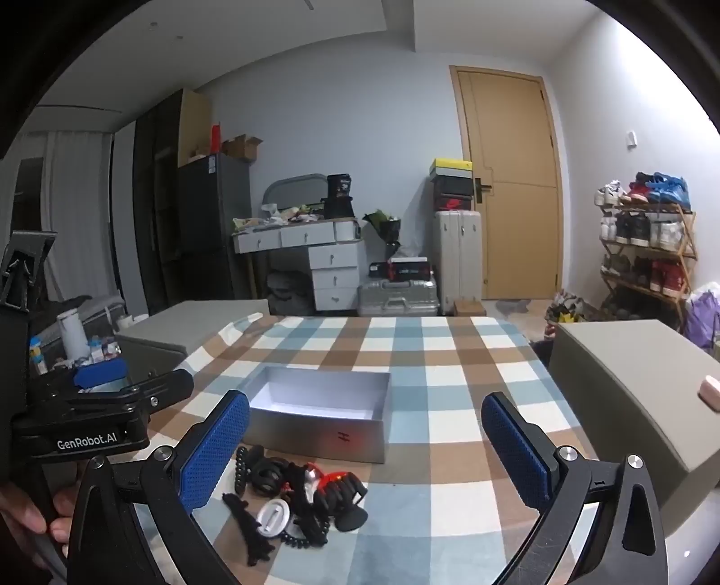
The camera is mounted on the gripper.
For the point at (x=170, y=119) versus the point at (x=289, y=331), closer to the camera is the point at (x=289, y=331).
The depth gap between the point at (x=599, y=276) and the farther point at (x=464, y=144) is 0.3 m.
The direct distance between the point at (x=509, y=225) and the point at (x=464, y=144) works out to 0.8 m.
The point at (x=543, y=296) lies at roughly 2.1 m from the camera.
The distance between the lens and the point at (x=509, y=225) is 2.0 m.
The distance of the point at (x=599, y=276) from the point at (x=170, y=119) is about 3.9 m.
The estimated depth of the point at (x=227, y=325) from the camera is 0.6 m.
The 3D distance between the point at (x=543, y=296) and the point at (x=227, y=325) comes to 2.5 m.
